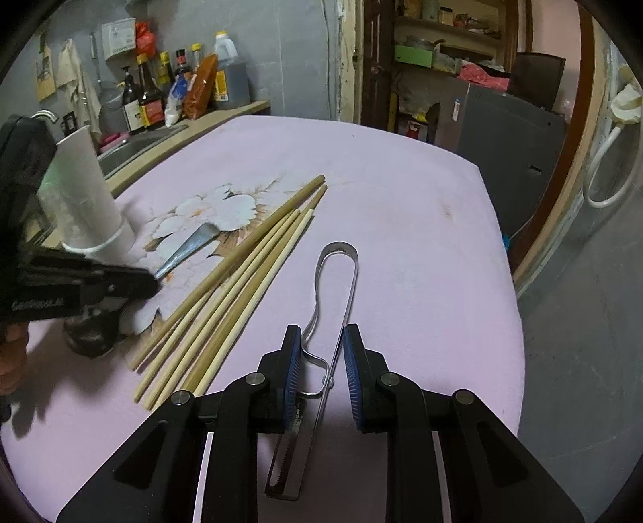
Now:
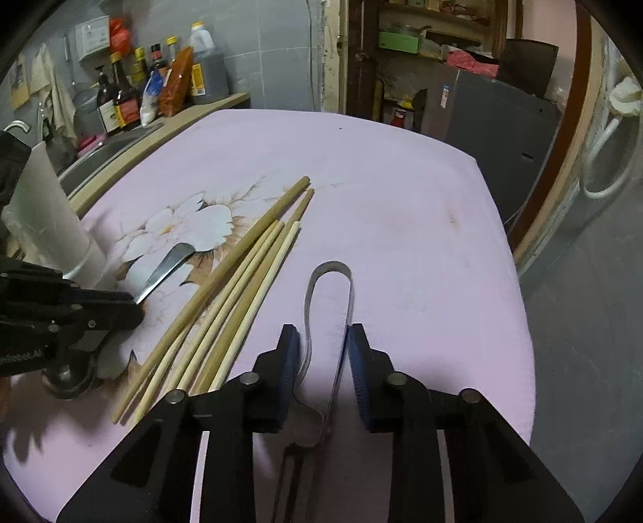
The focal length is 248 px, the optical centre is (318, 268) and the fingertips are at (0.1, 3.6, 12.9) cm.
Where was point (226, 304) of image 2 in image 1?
[247, 272]
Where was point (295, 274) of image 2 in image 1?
[308, 251]
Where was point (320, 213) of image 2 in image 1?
[332, 205]
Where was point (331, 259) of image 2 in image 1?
[340, 240]
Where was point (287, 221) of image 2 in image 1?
[303, 210]
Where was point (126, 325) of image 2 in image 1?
[143, 295]
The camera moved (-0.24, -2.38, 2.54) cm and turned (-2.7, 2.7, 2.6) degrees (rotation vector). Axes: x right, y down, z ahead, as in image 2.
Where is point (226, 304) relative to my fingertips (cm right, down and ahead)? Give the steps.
Match in image 1: (247, 272)
Lens distortion: small
Corrected for the turn = (247, 272) rotated by (2.7, -2.7, -2.6) degrees = (234, 264)
Parallax in y = 264 - 304 = -40 px
Pixels from centre = 264 - 268 = -4 px
Depth = (focal length * move down - pixels from centre * move ahead) / parallax = (248 * (-2.38) - (-4) * 2.54) / (-40) = (-590.24 - (-10.16)) / (-40) = -580.08 / (-40) = 14.5 cm
Right of the camera ≈ -5.7 cm
Down from the camera ≈ 2.2 cm
From the fingertips = (right, down, depth) - fingertips = (-5.7, 2.2, 14.5) - (0.1, 3.6, 12.9) = (-5.8, -1.4, 1.6) cm
If I closed now, would that point be between the fingertips? no
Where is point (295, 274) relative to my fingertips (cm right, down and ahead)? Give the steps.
Match in image 1: (308, 251)
Lens distortion: small
Corrected for the turn = (308, 251) rotated by (2.7, -2.7, -2.6) degrees = (295, 240)
Parallax in y = 240 - 274 = -34 px
Pixels from centre = 240 - 268 = -28 px
Depth = (focal length * move down - pixels from centre * move ahead) / parallax = (248 * (-2.38) - (-28) * 2.54) / (-34) = (-590.24 - (-71.12)) / (-34) = -519.12 / (-34) = 15.3 cm
Right of the camera = (x - centre x) * depth / focal length = (295 - 318) * 15.3 / 248 = -1.4 cm
Down from the camera = (y - centre y) * depth / focal length = (274 - 268) * 15.3 / 248 = 0.4 cm
From the fingertips = (right, down, depth) - fingertips = (-1.4, 0.4, 15.3) - (0.1, 3.6, 12.9) = (-1.5, -3.2, 2.4) cm
If I closed now, would that point be between the fingertips? no
